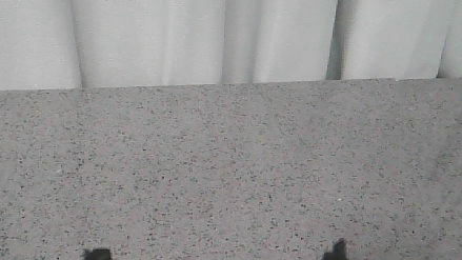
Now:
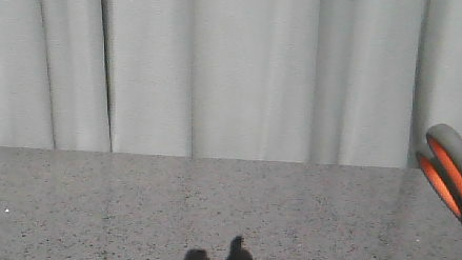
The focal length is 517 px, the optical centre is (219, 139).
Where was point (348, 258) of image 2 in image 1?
[268, 243]
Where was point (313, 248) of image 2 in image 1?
[229, 234]
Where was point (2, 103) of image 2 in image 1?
out of view
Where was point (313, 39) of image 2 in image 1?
out of view
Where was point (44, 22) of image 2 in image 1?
out of view
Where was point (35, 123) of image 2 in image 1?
out of view
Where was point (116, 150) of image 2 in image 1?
out of view
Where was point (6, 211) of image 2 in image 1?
out of view
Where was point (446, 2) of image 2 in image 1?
out of view
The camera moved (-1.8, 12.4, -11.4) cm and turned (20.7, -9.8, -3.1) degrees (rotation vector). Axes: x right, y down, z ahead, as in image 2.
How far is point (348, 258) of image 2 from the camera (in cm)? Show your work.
Same point in image 1: (268, 243)
Lens distortion: small
Corrected for the turn = (268, 243) rotated by (-20.7, 9.8, 3.1) degrees = (364, 477)
Parallax in y = 477 - 258 = 219 px
Pixels from centre = 477 - 139 = 338 px
Depth = (focal length * move down - pixels from centre * move ahead) / parallax = (517 * 12.4 - 338 * (-11.4)) / 219 = (6410.8 - (-3853.2)) / 219 = 10264 / 219 = 46.9 cm
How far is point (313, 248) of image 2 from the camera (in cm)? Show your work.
Same point in image 1: (229, 234)
Lens distortion: small
Corrected for the turn = (229, 234) rotated by (-20.7, 9.8, 3.1) degrees = (316, 459)
Parallax in y = 459 - 248 = 211 px
Pixels from centre = 459 - 139 = 320 px
Depth = (focal length * move down - pixels from centre * move ahead) / parallax = (517 * 12.4 - 320 * (-11.4)) / 211 = (6410.8 - (-3648)) / 211 = 10058.8 / 211 = 47.7 cm
